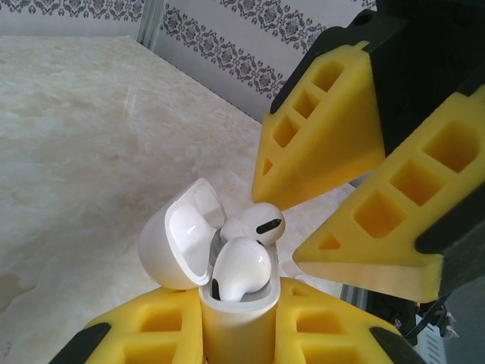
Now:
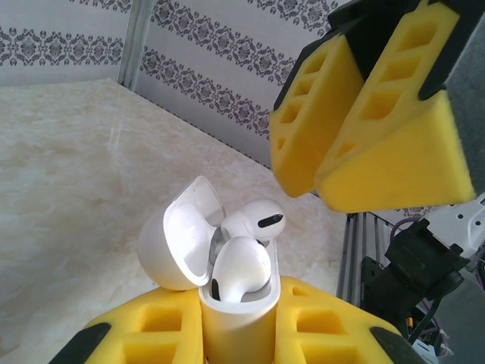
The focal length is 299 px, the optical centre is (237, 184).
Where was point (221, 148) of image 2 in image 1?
[239, 115]
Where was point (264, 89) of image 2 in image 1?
[288, 57]
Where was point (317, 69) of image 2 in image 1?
moved
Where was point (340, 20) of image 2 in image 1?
moved
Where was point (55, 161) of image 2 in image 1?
[73, 114]
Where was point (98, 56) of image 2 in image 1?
[118, 11]
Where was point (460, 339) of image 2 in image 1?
[466, 323]
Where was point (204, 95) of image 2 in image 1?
[225, 60]
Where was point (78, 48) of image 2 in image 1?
[98, 0]
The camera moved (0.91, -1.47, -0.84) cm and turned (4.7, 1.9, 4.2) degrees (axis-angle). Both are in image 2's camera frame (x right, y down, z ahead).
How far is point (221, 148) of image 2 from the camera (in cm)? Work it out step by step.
Match in image 1: (239, 115)
Lens distortion: small
Corrected for the turn = (239, 115) rotated by (-4.7, -1.9, -4.2) degrees = (225, 141)
Disparity in y = 141 − 148 = -7 px, too small to triangulate
Depth ≈ 71.6 cm
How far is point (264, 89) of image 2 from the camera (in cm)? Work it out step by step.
Match in image 1: (288, 57)
Lens distortion: small
Corrected for the turn = (288, 57) rotated by (-4.7, -1.9, -4.2) degrees = (268, 83)
Disparity in y = 83 − 89 = -6 px, too small to triangulate
Depth ≈ 73.5 cm
